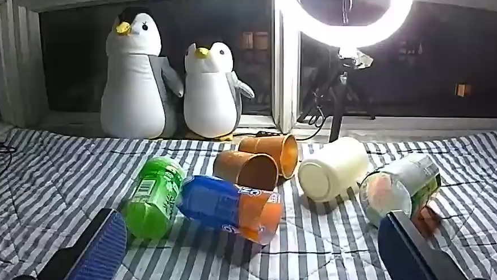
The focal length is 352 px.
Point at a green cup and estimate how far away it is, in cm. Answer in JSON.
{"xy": [153, 197], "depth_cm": 42.7}
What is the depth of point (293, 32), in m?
0.766
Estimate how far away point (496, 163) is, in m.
0.571
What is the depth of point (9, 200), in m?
0.486
